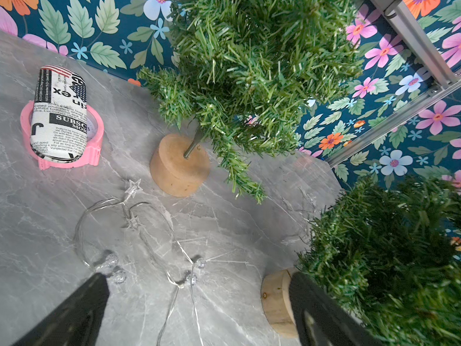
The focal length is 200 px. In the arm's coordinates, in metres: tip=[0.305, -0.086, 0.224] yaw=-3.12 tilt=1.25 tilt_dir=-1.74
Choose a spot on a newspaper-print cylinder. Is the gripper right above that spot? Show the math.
Newspaper-print cylinder: pixel (60, 113)
Going straight down, the gripper lands at: (115, 329)
Gap right in the image ~ -0.142 m
Gap up in the image ~ 0.201 m
Image right, in the arm's axes = (cos(yaw), sin(yaw)) = (cos(-3.12), sin(-3.12)) = (-1.000, -0.022)
Image up, in the arm's axes = (-sin(yaw), cos(yaw)) = (0.022, -1.000)
Move = gap right * image right + gap up * image up = -0.142 * (-1.000, -0.022) + 0.201 * (0.022, -1.000) = (0.146, -0.198) m
Goal = tip + move = (0.305, -0.086) + (0.146, -0.198) = (0.451, -0.284) m
Distance to move = sqrt(0.146**2 + (-0.198)**2) = 0.246 m
Lined up (within 0.02 m)? 0.246 >= 0.02, so no
